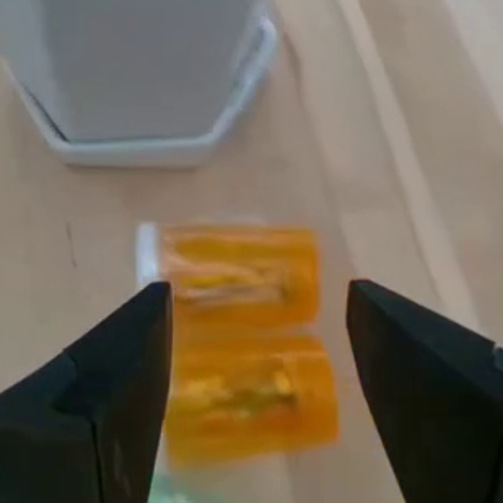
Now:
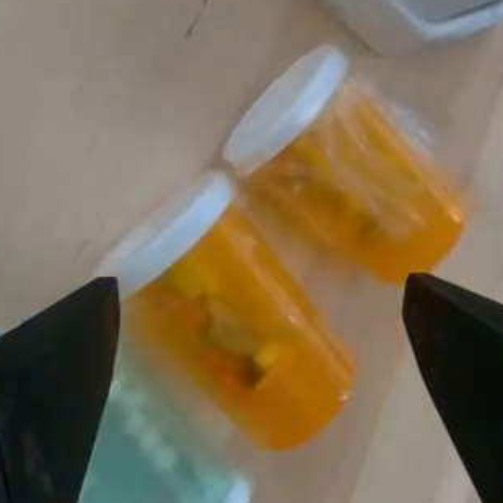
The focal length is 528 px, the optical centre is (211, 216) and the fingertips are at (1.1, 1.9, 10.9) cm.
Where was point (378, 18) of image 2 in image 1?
[174, 154]
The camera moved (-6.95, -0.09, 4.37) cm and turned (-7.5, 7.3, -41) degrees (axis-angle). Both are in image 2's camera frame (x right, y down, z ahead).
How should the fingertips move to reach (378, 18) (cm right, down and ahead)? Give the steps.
Match in image 1: (174, 154)
Lens distortion: small
With the camera's turn undone = (174, 154) rotated by (7.5, -7.3, 41) degrees = (186, 54)
Disparity in x = 186 − 378 = -192 px
Pixels from centre = 186 − 211 = -25 px
Depth = (focal length × move right − pixels from centre × move ahead) ÷ disparity = (528 × (-6.95) − (-25) × 4.37) ÷ (-192) = (-3669.6 − (-109.25)) ÷ (-192) = -3560.35 ÷ (-192) = 18.5 cm
Right of the camera = (x − centre x) × depth ÷ focal length = (378 − 211) × 18.5 ÷ 528 = 5.9 cm
Down from the camera = (y − centre y) × depth ÷ focal length = (18 − 216) × 18.5 ÷ 528 = -6.9 cm
Offset = (right, down, depth) − fingertips = (5.9, -6.9, 18.5) − (1.1, 1.9, 10.9) = (4.8, -8.8, 7.6) cm
Between the fingers? no
